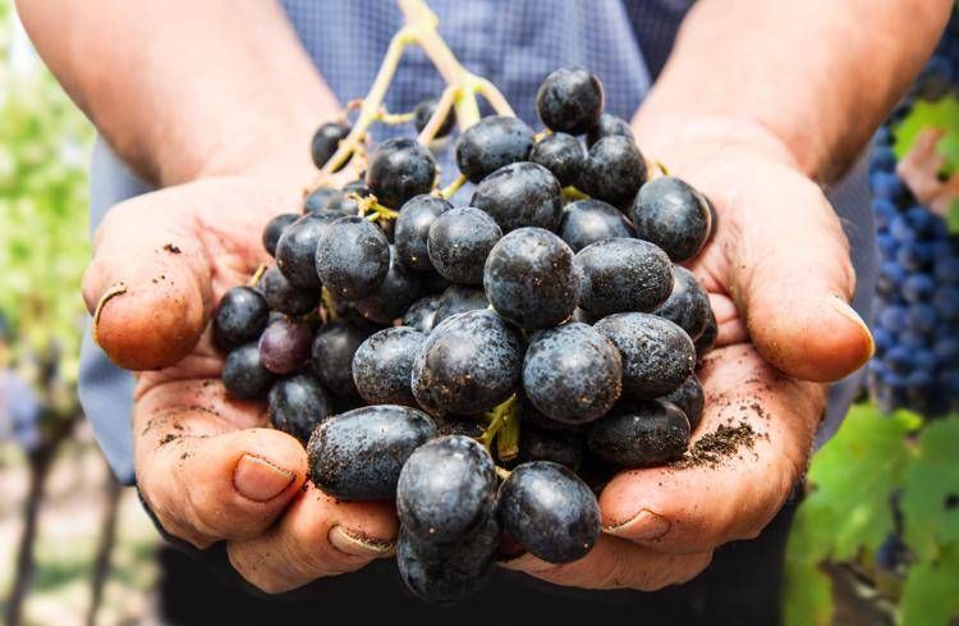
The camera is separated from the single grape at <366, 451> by 28.9 centimetres.
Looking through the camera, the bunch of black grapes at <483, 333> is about 29.3 centimetres away.
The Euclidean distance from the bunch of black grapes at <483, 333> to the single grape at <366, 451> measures 3.5 centimetres.
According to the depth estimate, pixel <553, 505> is 28.1 centimetres from the camera.
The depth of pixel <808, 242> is 33.0 centimetres.
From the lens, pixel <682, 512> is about 29.8 centimetres away.
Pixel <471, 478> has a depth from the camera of 27.9 centimetres.
